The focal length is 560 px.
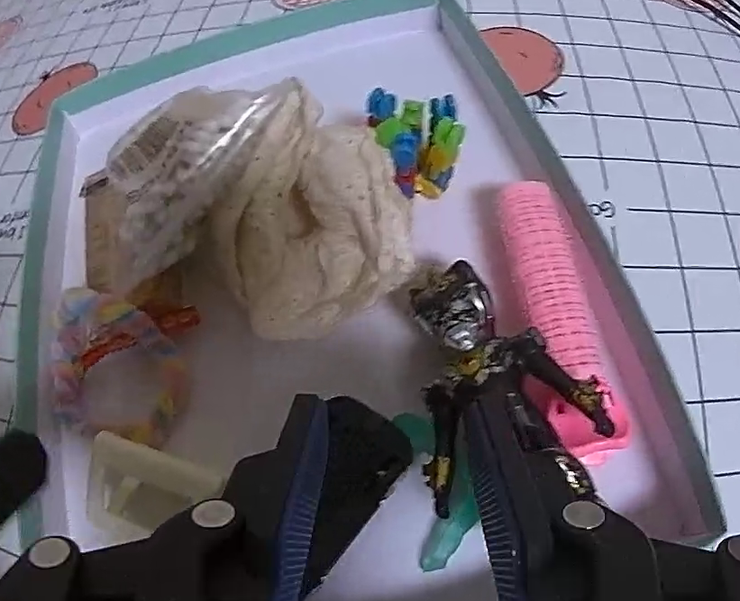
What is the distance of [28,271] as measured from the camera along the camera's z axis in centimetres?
21.4

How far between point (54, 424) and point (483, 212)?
20.2 cm

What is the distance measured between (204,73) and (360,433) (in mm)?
219

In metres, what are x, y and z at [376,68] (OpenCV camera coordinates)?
(0.003, -0.122, 0.275)

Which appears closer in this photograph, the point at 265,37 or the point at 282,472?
the point at 282,472

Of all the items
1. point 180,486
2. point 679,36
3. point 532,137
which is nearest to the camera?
point 180,486

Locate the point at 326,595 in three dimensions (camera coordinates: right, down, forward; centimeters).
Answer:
(-1.5, 9.9, 16.8)

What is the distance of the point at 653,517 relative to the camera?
164mm

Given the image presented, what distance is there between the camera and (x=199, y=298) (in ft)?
0.731

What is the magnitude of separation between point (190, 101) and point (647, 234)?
7.87 inches

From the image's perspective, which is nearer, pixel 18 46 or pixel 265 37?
pixel 265 37

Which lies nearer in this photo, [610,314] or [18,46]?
[610,314]

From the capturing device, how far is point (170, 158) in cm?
18.7

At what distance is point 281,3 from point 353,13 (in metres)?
0.082

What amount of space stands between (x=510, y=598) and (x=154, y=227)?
0.160 metres

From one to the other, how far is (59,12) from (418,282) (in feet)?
1.338

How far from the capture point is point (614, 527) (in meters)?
0.075

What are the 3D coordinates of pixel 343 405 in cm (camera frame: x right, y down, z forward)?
(-0.8, 3.3, 17.1)

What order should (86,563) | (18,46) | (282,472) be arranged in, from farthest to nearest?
(18,46)
(282,472)
(86,563)

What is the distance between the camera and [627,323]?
0.580 ft

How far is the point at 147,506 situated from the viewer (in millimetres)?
163

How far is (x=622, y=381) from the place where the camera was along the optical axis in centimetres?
18.7

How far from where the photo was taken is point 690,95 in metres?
0.249
